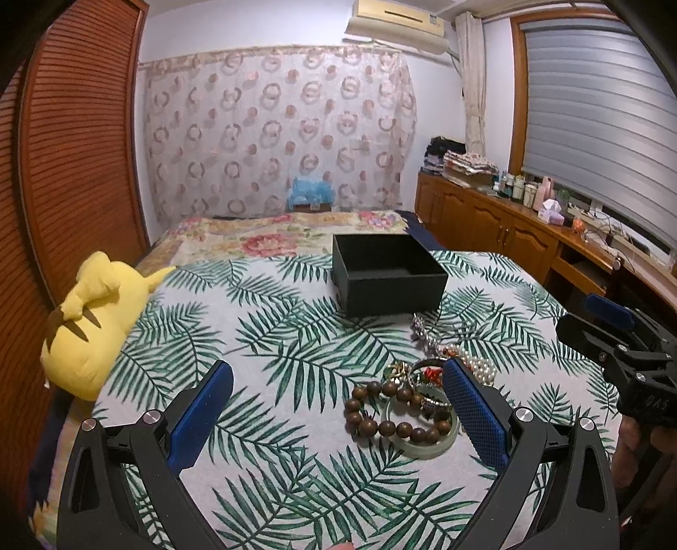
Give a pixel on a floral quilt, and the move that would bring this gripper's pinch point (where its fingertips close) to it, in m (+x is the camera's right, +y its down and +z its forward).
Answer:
(271, 233), offset (-0.345, -0.317, 1.162)

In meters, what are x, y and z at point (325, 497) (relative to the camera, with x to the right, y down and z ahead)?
(-0.010, 0.152, 0.144)

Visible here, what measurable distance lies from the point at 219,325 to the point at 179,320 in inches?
2.52

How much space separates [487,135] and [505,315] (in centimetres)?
215.8

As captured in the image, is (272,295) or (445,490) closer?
(445,490)

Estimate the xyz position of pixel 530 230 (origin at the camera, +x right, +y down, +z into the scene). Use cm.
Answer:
(104.4, -31.2, 110.8)

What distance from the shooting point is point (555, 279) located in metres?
1.026

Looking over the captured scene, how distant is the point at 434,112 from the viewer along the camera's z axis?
1.856 m

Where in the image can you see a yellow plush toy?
(91, 322)

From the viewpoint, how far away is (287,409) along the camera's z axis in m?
0.208

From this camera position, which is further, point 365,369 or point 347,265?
point 347,265

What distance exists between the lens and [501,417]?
0.064 metres

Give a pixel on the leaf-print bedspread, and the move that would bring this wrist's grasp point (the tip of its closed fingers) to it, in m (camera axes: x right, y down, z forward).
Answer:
[271, 339], offset (-0.074, 0.022, 0.149)

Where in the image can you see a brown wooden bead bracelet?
(381,413)

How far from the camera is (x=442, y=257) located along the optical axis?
1.509 ft

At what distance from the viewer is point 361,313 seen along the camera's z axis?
1.022 feet

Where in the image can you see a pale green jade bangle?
(423, 449)

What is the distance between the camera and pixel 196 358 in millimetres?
246

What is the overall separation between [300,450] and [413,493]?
96 mm

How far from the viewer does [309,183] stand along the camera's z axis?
2.041m

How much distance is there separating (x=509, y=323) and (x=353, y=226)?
1.167 meters

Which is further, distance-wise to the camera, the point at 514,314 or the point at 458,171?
the point at 458,171
